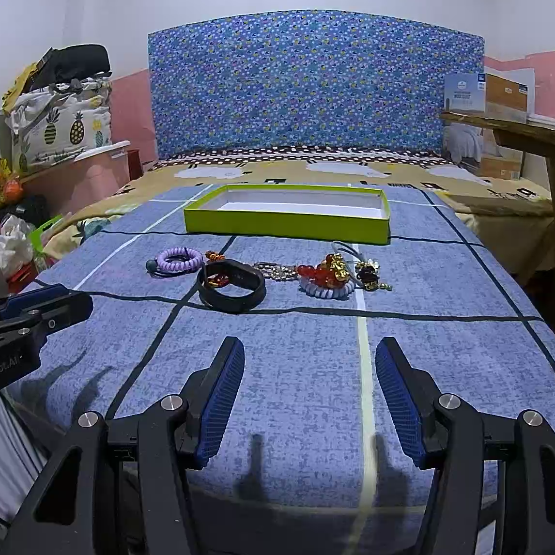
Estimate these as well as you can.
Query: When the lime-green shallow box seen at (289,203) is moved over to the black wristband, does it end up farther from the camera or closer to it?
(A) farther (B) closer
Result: (B)
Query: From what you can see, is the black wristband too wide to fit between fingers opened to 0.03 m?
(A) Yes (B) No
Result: (A)
